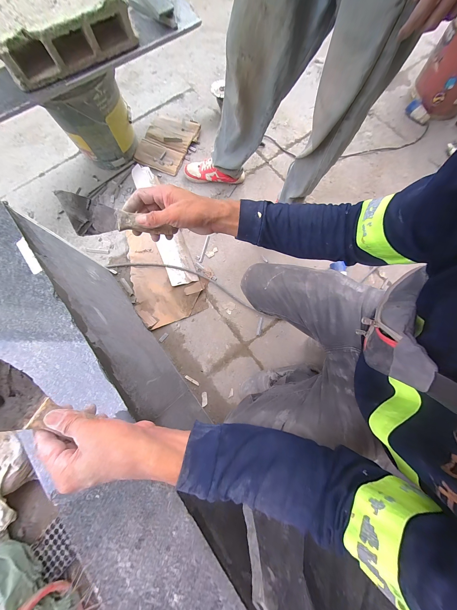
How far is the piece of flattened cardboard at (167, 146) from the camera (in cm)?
99.2
